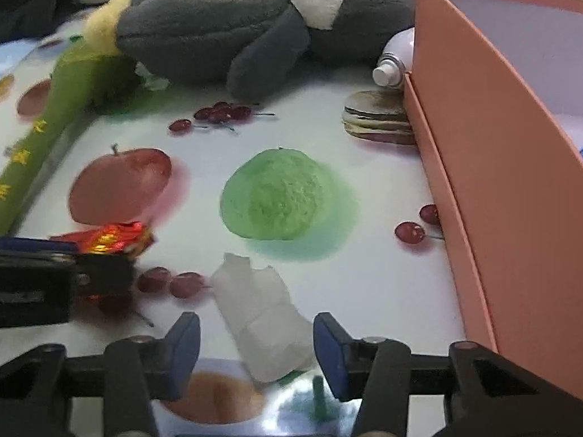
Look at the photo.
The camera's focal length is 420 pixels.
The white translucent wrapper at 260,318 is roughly 35 mm across.
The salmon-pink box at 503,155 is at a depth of 152 mm.
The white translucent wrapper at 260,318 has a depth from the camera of 191 mm.
